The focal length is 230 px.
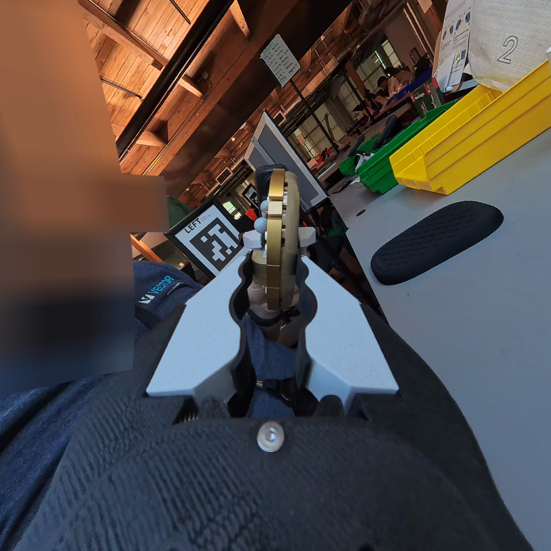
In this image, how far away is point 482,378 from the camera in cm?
19.7

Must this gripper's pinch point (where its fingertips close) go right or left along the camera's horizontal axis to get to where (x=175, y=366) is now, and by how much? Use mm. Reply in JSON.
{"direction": "left", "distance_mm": 28}

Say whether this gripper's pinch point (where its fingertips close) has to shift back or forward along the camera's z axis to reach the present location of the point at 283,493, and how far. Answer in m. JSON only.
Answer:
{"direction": "back", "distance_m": 0.111}

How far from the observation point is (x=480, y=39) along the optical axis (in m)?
0.476

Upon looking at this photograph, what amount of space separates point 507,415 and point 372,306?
0.777 meters

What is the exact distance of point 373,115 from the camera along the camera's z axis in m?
4.847

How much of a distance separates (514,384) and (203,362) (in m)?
0.242

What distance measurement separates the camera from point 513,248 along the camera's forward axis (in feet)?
0.893

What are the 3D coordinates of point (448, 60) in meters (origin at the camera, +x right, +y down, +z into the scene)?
(0.673, -0.839, 0.900)

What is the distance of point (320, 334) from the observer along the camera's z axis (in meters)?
0.080

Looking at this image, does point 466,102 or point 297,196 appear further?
point 466,102

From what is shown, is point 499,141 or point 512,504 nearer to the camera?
point 512,504

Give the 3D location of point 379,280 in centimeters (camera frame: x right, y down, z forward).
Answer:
(17.9, 0.9, 39.6)

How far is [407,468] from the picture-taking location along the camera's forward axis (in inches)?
1.79

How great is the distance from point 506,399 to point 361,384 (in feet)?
0.658

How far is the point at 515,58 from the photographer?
17.09 inches

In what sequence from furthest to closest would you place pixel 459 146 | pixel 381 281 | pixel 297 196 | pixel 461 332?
pixel 459 146 → pixel 381 281 → pixel 461 332 → pixel 297 196

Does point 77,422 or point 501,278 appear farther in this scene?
point 501,278

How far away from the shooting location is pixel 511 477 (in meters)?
0.147

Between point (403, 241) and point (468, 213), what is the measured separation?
0.095 metres

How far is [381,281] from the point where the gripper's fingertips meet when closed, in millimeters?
301

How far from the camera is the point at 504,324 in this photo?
21.7cm

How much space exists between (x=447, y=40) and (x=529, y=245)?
1.170 m

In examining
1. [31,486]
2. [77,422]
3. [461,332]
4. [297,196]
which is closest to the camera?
[297,196]

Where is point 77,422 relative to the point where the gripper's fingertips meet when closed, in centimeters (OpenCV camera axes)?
(-15.8, 13.2, 3.3)

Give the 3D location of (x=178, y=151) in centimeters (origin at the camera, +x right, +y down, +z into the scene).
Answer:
(-208.5, -267.4, 499.2)

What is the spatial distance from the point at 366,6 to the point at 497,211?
7.517m
